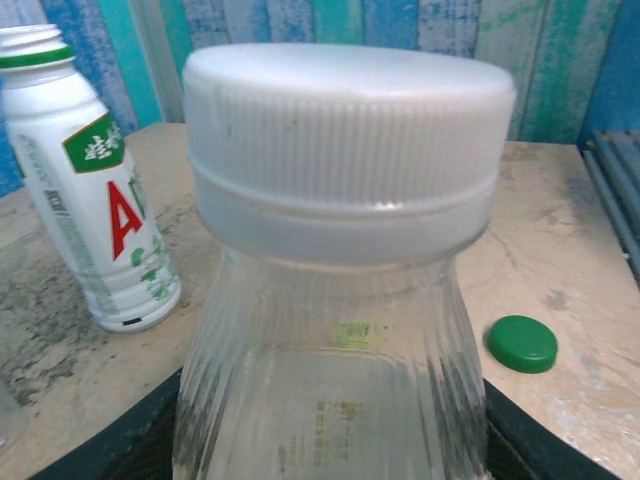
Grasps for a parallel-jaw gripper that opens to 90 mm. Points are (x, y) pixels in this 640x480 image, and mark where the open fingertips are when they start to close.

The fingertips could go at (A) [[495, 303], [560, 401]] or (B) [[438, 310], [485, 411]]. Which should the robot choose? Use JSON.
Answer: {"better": "A", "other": "misses"}

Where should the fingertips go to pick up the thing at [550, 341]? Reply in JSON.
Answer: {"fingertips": [[473, 329], [575, 367]]}

